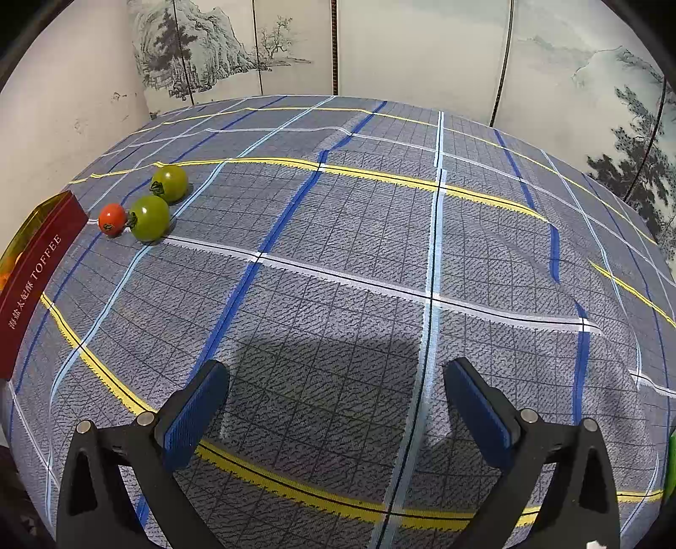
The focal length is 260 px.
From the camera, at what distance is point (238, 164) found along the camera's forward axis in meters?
0.23

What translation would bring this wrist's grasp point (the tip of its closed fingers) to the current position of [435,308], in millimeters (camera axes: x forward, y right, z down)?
(1, 51, -25)

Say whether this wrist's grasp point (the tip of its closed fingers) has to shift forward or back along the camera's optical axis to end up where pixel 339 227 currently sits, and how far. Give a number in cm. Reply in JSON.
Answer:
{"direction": "forward", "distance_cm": 3.9}

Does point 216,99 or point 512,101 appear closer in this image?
point 512,101

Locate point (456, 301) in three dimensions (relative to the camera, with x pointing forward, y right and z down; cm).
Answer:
(13.3, 6.7, 0.8)

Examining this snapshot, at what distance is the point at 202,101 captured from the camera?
992 mm

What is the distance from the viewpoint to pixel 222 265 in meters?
0.15

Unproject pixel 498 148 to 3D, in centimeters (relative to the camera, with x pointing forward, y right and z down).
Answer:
(28.2, 23.3, -20.0)

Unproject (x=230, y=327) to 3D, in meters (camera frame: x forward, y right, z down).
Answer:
(0.125, -0.055, 0.021)

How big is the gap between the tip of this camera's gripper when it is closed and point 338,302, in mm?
29

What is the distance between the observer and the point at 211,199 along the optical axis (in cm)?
19.6

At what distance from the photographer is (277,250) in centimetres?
15.6

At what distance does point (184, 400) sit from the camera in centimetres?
7.2

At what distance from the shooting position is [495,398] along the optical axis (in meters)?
0.07

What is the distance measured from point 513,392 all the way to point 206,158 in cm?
34.8

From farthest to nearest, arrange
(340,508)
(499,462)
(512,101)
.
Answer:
(512,101), (340,508), (499,462)

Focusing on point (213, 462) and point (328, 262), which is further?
point (328, 262)

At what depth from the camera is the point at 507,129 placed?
1.747ft

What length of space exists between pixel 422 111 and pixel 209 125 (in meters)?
0.37

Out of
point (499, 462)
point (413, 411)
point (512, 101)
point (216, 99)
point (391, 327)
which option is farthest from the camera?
point (216, 99)

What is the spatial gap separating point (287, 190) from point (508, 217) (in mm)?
179

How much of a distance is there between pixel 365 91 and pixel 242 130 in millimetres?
547

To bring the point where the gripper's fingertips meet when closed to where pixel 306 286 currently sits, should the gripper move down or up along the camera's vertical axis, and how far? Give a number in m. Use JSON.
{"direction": "up", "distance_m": 0.036}

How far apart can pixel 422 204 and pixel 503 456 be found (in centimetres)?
17.6

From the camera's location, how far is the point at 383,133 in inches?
10.86

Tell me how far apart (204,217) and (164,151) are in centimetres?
24.7

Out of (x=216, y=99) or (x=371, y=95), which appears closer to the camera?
(x=371, y=95)
